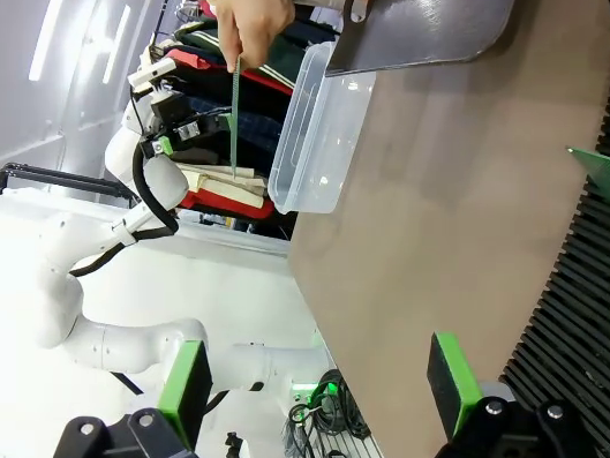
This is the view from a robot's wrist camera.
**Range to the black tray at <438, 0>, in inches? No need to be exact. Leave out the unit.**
15

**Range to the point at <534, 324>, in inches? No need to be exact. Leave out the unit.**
11

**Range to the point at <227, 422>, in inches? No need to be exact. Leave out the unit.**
73

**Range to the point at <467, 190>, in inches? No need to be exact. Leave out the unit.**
17

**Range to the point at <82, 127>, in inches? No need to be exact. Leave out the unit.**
169

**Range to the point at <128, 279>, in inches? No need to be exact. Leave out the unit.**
75

